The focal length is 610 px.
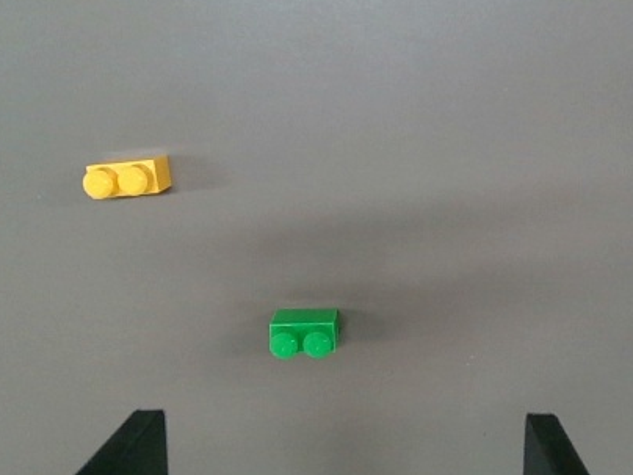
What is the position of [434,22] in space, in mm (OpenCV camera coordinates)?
(109, -199, 542)

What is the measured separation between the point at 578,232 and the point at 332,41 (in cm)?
30.4

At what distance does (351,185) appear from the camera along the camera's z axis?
0.591 m

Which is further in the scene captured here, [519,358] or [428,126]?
[519,358]

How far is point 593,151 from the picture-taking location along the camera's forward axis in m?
0.557

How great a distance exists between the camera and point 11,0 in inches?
22.68

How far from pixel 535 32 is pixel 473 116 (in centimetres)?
9.6

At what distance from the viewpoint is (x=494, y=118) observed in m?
0.559

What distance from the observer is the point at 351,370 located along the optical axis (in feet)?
2.106

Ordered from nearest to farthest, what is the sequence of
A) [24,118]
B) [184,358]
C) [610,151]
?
1. [610,151]
2. [24,118]
3. [184,358]

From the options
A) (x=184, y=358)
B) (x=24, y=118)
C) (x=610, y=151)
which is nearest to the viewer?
(x=610, y=151)

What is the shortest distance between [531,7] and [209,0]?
29.8cm

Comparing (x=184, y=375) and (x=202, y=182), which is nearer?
(x=202, y=182)

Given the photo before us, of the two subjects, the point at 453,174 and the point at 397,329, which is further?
the point at 397,329

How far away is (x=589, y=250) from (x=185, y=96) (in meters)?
0.423

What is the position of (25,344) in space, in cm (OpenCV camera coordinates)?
(-29.6, 10.8, 66.8)

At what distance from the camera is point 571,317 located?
60.4cm

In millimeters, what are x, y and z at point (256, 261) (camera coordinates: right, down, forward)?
(-58, 23, 620)

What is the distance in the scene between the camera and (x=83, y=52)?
0.582 meters

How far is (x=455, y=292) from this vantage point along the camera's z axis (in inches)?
23.96

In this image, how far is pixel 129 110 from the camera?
59.3cm

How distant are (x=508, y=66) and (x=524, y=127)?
2.36 inches

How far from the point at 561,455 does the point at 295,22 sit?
0.496 meters
